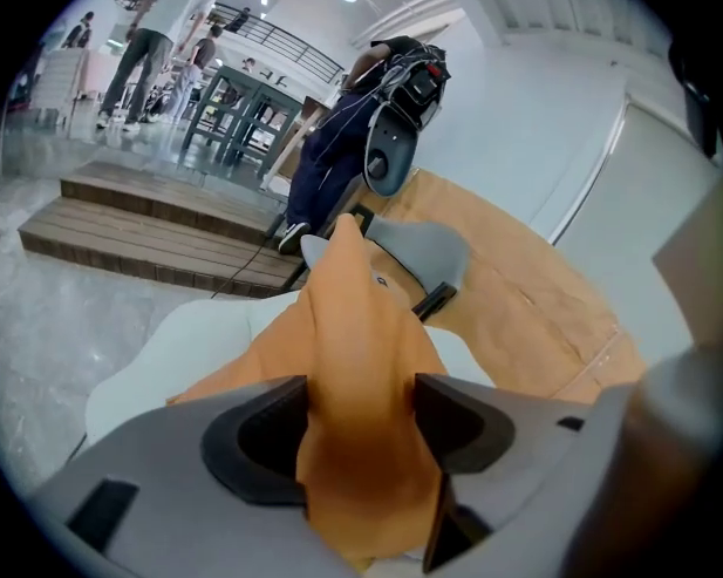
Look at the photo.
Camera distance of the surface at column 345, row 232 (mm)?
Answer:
about 123 millimeters
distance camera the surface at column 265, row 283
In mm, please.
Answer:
about 792 millimeters
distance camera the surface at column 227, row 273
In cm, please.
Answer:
about 67.7 centimeters
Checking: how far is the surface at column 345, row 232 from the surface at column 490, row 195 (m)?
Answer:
about 0.923 meters
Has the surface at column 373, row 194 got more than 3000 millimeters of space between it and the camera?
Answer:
nope
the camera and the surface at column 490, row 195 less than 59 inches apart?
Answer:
yep
